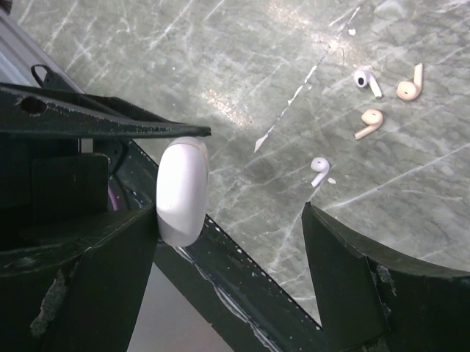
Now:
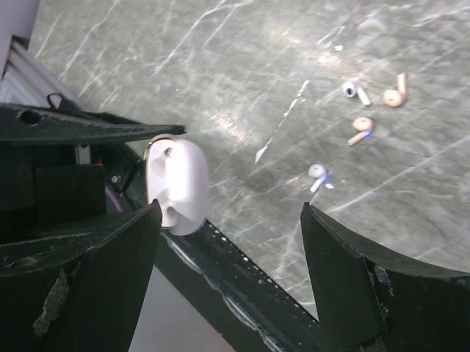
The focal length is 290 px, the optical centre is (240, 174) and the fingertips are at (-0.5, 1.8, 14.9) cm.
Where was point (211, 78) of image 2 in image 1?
[210, 58]
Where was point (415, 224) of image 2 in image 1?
[419, 225]
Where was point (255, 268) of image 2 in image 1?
[248, 261]
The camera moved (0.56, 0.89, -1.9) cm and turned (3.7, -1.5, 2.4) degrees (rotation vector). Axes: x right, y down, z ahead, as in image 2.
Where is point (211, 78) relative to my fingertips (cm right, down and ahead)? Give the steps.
Same point in image 1: (210, 58)
Lens distortion: small
Without the rotation = (210, 58) rotated by (-3.7, 1.5, -2.4) degrees = (214, 81)
Parallax in x = 214 - 211 = 3 px, too small to triangulate
Depth ≈ 36.3 cm
Right of the camera = (x - centre x) · depth / focal length = (211 - 240) · 36.3 / 290 = -3.6 cm
Down from the camera = (y - centre y) · depth / focal length = (78 - 174) · 36.3 / 290 = -12.0 cm
Offset = (right, down, depth) - fingertips = (-3.6, -12.0, 36.3) - (-0.5, 1.8, 14.9) = (-3.1, -13.8, 21.4) cm
Would the fingertips close on that exact spot? no
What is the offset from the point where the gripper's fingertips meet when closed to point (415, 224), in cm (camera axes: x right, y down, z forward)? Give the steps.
Same point in image 1: (419, 225)
Lens distortion: small
Without the rotation = (419, 225) rotated by (-3.7, 1.5, -2.4) degrees = (435, 238)
Parallax in x = 435 - 415 = 20 px
Pixels from centre = 435 - 240 = 195 px
Depth = (focal length · move right - pixels from centre · move ahead) / parallax = (290 · 0.56 - 195 · (-1.9)) / 20 = (162.4 - (-370.5)) / 20 = 532.9 / 20 = 26.6 cm
Right of the camera ≈ 16.3 cm
Down from the camera ≈ 4.6 cm
Offset = (right, down, depth) - fingertips = (16.3, 4.6, 26.6) - (-0.5, 1.8, 14.9) = (16.8, 2.8, 11.7) cm
Would the fingertips close on that exact spot? no
